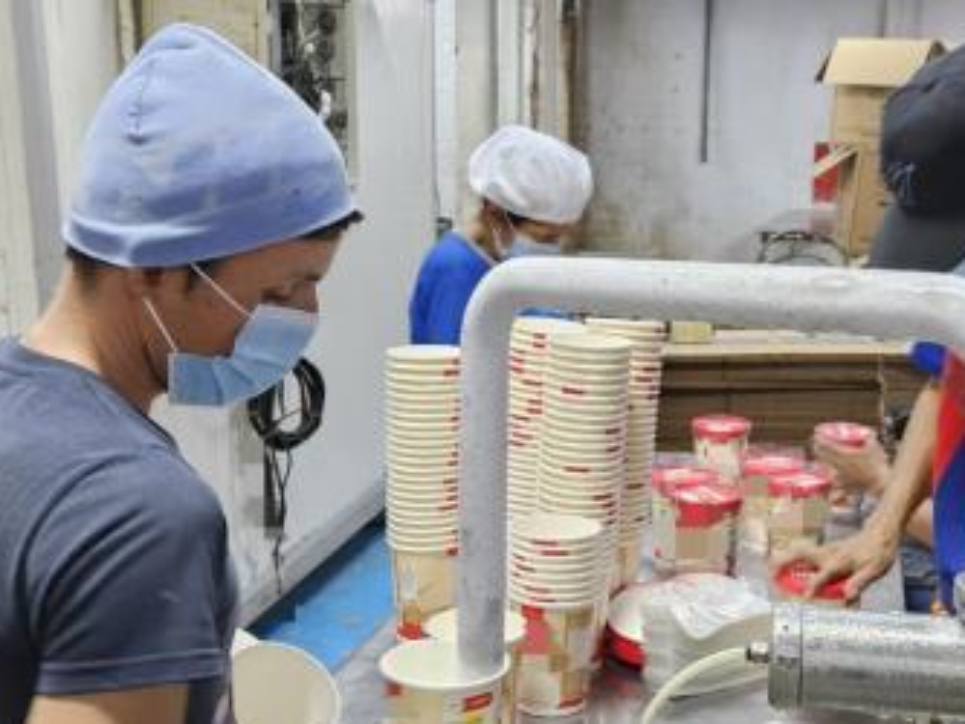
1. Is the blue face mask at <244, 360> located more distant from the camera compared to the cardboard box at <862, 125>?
No.
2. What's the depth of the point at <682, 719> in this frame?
148.0 centimetres.
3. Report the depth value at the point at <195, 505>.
109.6 centimetres.
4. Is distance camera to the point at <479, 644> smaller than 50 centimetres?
No.
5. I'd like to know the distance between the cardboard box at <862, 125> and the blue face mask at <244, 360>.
288.0 centimetres.
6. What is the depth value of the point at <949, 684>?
90.9 centimetres.
